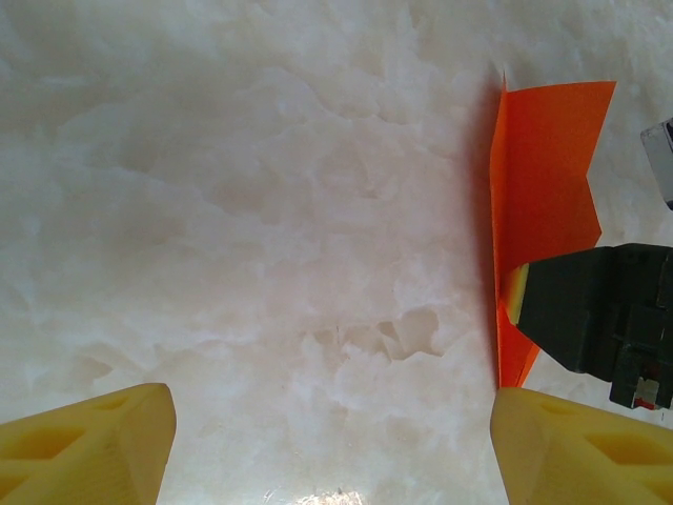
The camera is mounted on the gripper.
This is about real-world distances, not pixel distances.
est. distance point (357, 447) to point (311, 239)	10 centimeters
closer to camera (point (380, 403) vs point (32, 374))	point (32, 374)
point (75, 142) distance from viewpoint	15 centimeters
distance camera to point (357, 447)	20 centimeters
